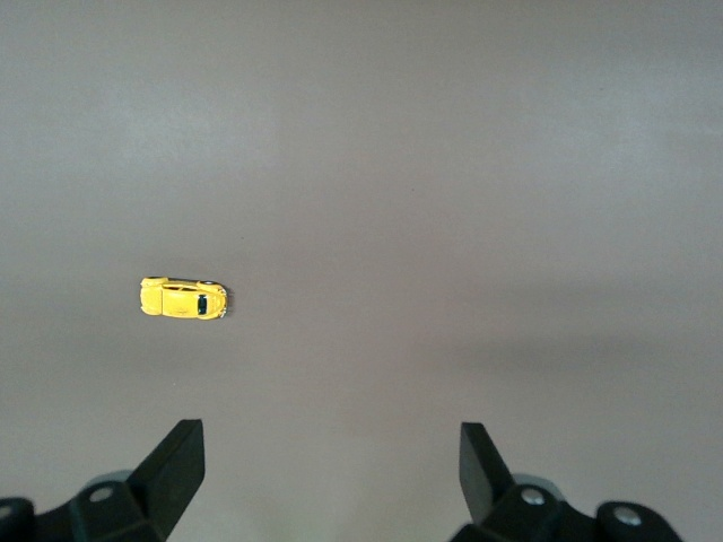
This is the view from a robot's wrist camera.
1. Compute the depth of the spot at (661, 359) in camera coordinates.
Roughly 55.2 centimetres.
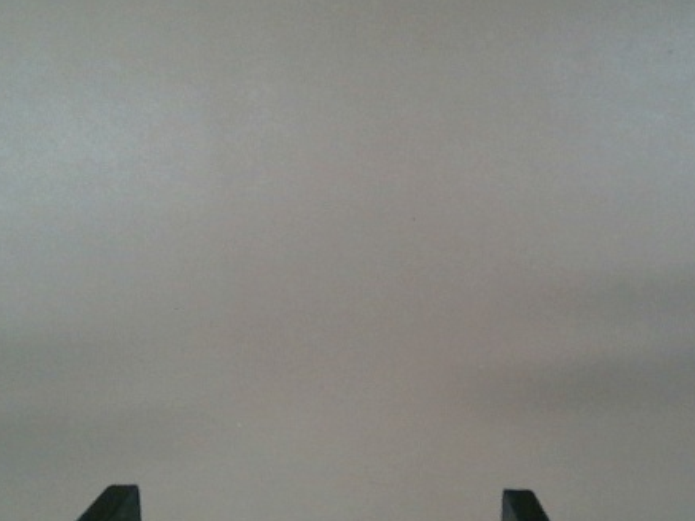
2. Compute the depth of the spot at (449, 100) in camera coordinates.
Roughly 49.9 centimetres.
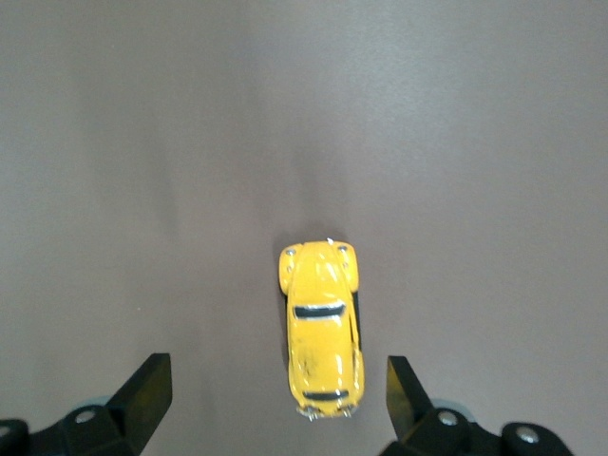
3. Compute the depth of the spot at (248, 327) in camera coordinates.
Roughly 23.5 centimetres.
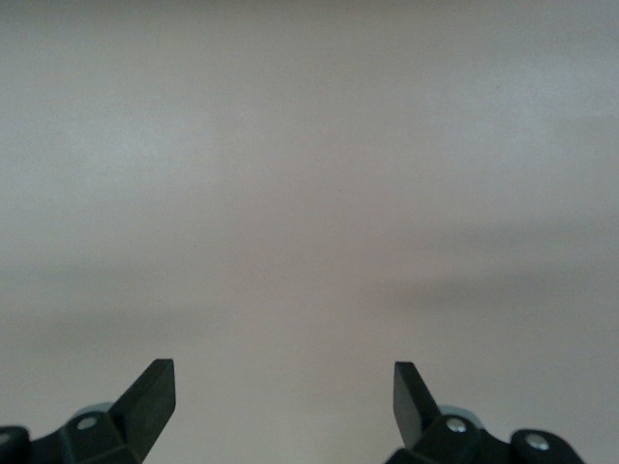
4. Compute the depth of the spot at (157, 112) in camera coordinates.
Roughly 49.8 centimetres.
